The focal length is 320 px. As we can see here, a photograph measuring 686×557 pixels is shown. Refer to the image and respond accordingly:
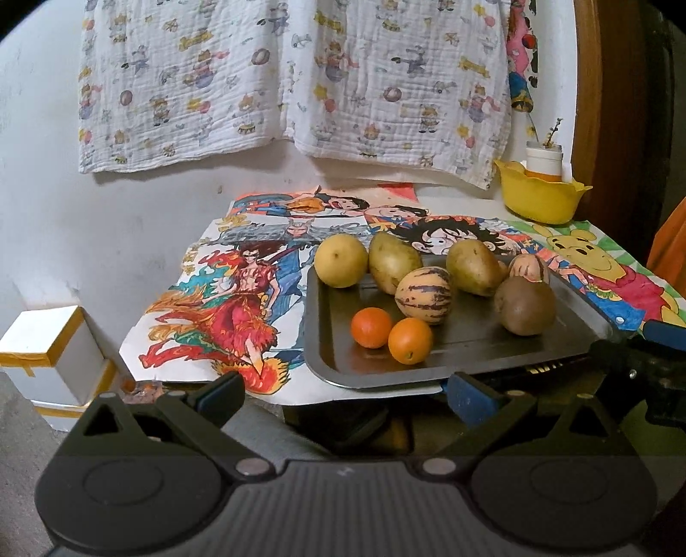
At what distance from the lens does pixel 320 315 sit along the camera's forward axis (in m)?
0.268

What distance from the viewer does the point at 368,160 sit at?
58.0 centimetres

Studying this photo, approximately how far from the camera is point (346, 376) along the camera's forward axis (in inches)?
8.07

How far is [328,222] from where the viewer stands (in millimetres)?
505

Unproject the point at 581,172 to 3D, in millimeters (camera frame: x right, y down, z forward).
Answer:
(537, -285, 539)

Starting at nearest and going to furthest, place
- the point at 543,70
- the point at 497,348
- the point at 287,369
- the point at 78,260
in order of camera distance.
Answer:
the point at 287,369 < the point at 497,348 < the point at 543,70 < the point at 78,260

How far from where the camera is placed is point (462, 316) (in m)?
0.287

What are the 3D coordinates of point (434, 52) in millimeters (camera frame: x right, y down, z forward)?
(175, -486, 476)

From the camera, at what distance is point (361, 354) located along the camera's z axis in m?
0.242

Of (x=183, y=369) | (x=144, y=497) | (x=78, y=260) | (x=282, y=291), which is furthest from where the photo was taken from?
(x=78, y=260)

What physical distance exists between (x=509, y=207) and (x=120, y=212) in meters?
0.883

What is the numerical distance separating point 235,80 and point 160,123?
183 millimetres

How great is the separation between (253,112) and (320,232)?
28.9cm

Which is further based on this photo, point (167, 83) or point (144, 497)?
point (167, 83)

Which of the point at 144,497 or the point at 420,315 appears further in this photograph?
the point at 420,315

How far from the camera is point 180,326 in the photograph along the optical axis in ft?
0.814

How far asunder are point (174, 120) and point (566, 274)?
739 millimetres

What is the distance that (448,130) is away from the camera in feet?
1.852

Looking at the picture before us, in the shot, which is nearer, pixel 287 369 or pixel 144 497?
pixel 144 497

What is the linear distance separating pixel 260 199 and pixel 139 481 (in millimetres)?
603

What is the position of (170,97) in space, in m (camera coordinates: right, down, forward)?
(-0.358, -0.406, 0.477)

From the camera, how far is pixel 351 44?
1.507 feet

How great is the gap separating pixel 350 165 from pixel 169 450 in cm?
62.3
